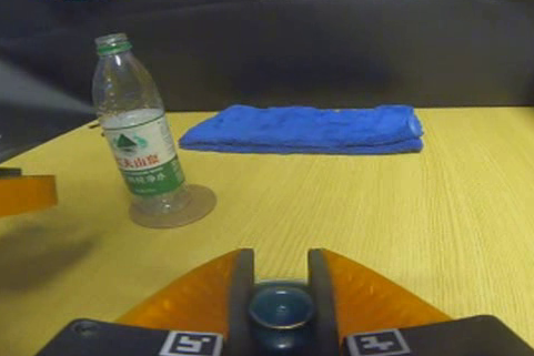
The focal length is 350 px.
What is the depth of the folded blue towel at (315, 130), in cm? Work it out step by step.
Real span ≈ 37.2 cm
Endpoints: (188, 130), (422, 130)
Apparent span = 422 − 188 = 234 px
Distance from the camera = focal length × real span / apparent span = 350 × 37.2 / 234 = 55.6 cm
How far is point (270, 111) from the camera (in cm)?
63.4
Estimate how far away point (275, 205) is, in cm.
37.4
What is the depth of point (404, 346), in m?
0.07
